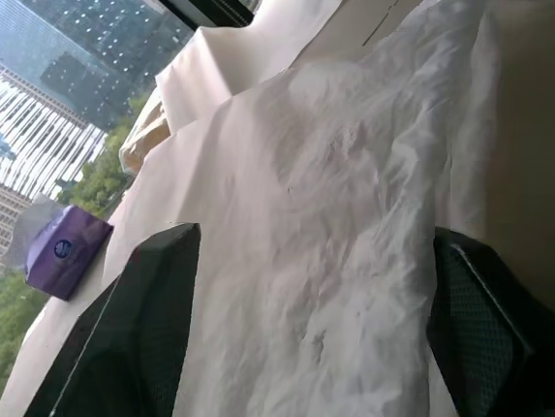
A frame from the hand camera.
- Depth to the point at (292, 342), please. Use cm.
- Around 10.4 centimeters
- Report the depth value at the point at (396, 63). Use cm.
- Around 12.1 centimeters
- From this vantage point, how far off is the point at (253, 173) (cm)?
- Around 17.6 centimeters
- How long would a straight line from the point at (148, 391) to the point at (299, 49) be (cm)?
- Around 31.2 centimeters
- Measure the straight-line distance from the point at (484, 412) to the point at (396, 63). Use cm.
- Around 9.8 centimeters
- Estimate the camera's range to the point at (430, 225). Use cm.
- Around 7.9 centimeters
